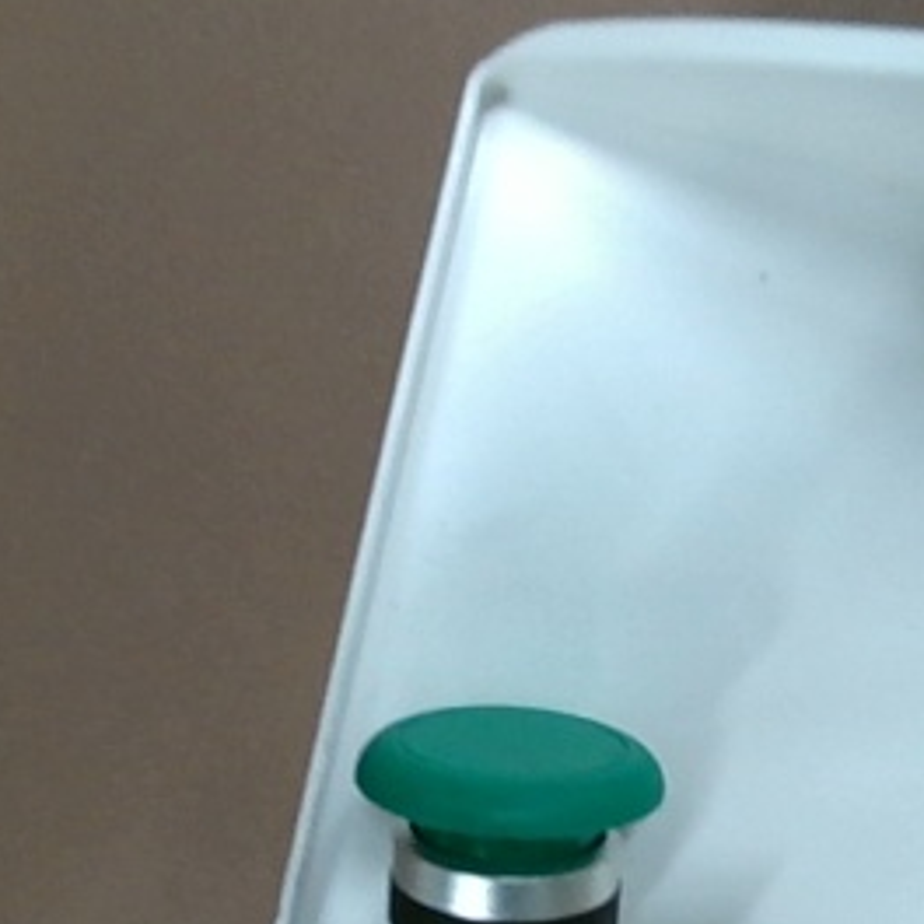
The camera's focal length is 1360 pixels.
If you measured the green-capped button with a tape, what would you get along its longest side? Answer in millimeters. Roughly is fine. Spell it out. Thirty-six millimetres
Give the depth of the green-capped button relative to the camera. Answer in millimeters. Roughly is fine. Spell it out. One hundred sixty-one millimetres
